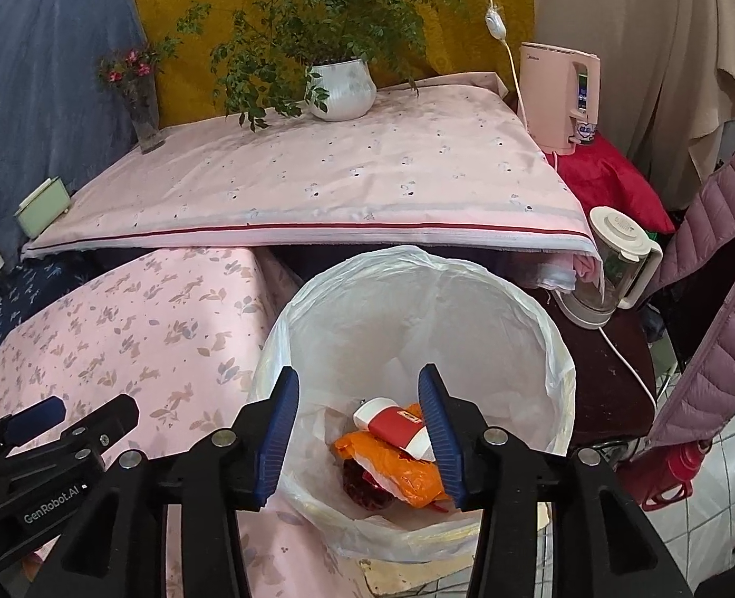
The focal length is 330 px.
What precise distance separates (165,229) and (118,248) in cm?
15.0

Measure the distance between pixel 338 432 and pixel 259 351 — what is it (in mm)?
141

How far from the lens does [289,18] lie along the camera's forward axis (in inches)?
17.47

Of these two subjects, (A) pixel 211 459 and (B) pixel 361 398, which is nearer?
(A) pixel 211 459

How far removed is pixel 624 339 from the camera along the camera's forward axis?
51.9cm

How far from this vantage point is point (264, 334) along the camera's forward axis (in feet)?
1.030

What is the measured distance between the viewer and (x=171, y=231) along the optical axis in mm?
414

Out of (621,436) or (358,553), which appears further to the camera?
(621,436)

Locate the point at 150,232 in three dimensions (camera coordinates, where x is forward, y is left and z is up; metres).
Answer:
(0.424, 0.341, 0.104)

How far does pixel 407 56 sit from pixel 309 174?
22.44 inches

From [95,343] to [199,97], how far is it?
101.6cm

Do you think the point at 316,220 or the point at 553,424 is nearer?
the point at 553,424

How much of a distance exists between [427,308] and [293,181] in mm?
264

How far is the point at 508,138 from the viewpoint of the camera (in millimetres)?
494

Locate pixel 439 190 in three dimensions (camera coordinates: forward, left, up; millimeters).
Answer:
(373, -88, 130)

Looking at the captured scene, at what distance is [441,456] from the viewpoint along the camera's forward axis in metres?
0.086

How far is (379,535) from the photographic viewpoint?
0.152 meters

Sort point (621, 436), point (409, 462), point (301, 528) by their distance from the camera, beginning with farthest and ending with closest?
1. point (621, 436)
2. point (409, 462)
3. point (301, 528)

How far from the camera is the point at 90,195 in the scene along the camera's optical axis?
2.264 feet

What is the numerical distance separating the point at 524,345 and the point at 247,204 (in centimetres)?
37.0

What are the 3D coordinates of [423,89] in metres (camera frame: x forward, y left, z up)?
(0.760, -0.159, 0.575)

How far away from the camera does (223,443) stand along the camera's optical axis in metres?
0.074

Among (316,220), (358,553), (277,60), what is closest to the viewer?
(358,553)
